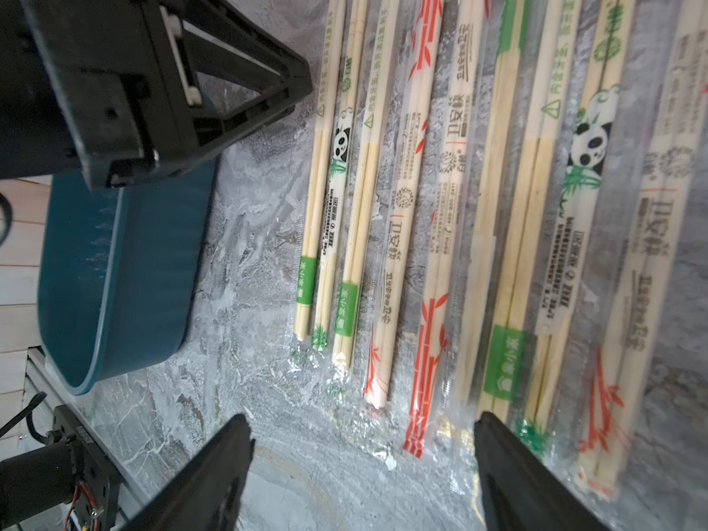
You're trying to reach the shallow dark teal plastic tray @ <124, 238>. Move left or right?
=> The shallow dark teal plastic tray @ <124, 238>? left.
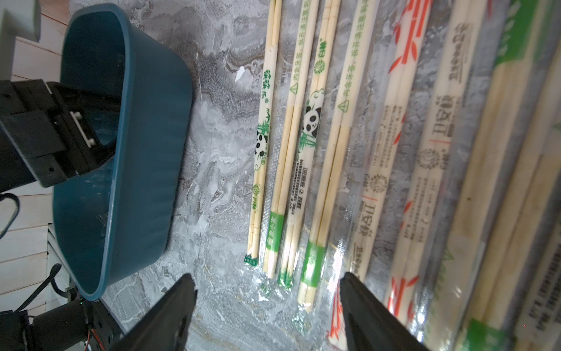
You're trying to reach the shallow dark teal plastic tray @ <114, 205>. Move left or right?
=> The shallow dark teal plastic tray @ <114, 205>? left.
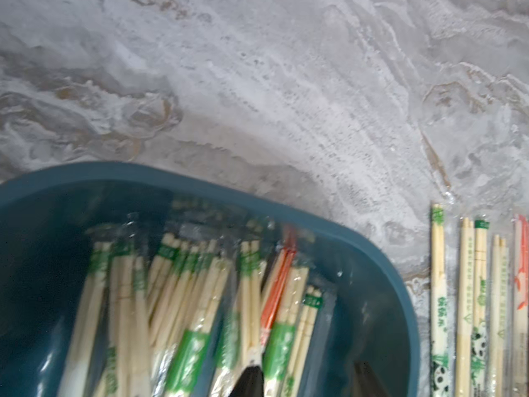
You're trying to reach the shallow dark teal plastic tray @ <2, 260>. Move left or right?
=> The shallow dark teal plastic tray @ <2, 260>? left.
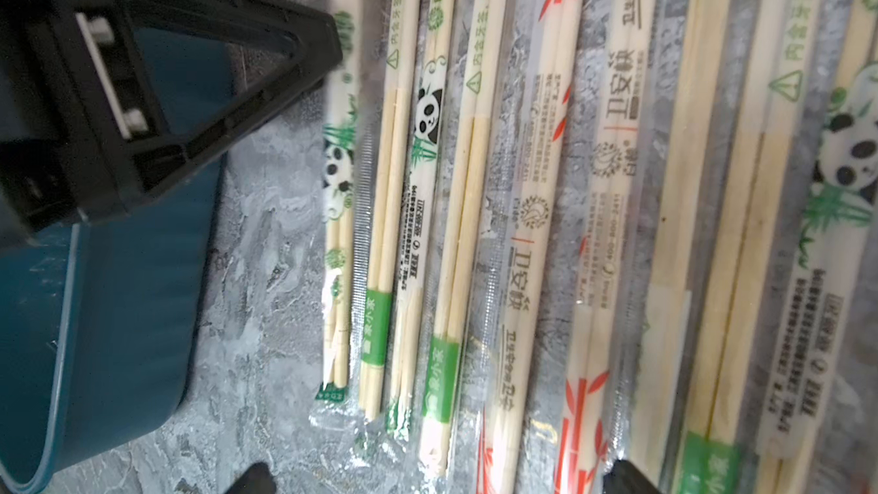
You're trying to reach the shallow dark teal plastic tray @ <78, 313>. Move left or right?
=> The shallow dark teal plastic tray @ <78, 313>? left.
